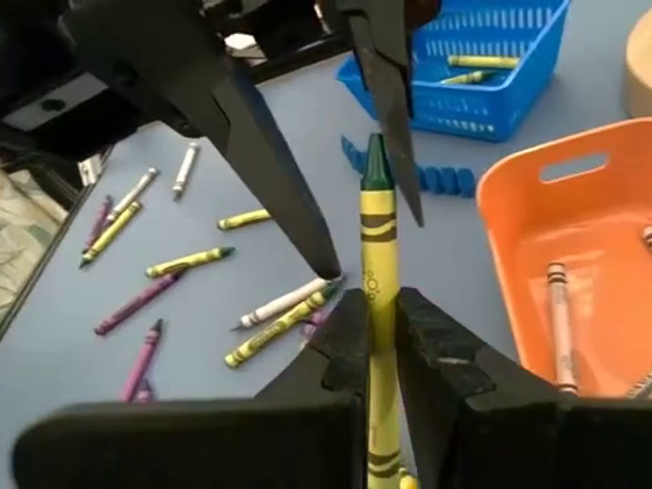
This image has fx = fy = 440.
The camera is separated from the orange tray @ column 613, row 150 by 220 mm.
Of the spot at pixel column 333, row 186 and the spot at pixel column 71, row 432, the camera is farther from the spot at pixel column 333, row 186.
In terms of distance to the camera, between the spot at pixel column 453, row 427 and the spot at pixel column 27, row 387 the larger belongs to the spot at pixel column 27, row 387.
From the viewpoint of this photo, the spot at pixel column 306, row 21 is 140 mm away.
